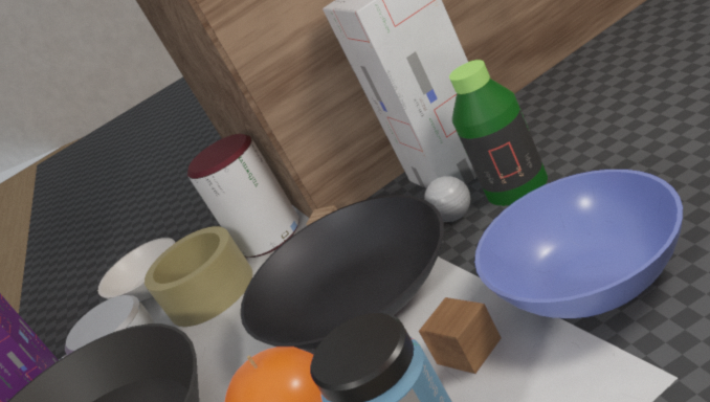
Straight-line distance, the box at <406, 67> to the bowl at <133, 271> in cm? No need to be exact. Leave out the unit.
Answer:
41
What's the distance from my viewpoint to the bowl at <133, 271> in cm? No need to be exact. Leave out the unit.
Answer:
89
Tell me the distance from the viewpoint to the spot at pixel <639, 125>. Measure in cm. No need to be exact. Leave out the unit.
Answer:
69
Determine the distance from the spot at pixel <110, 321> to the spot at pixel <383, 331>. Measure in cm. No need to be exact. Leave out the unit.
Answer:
43
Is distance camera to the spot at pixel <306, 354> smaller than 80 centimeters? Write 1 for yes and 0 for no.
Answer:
1
